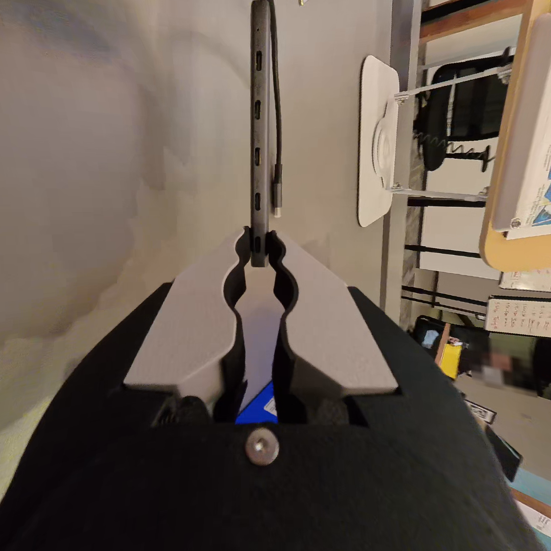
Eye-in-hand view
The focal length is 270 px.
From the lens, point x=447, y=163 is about 3.69 meters away.
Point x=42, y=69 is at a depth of 0.10 meters.
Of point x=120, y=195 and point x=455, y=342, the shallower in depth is point x=120, y=195.
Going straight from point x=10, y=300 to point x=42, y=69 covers 0.10 meters.
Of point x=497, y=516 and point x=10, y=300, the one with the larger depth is point x=10, y=300.
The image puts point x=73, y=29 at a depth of 0.11 meters.
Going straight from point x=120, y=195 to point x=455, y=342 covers 2.94 meters.
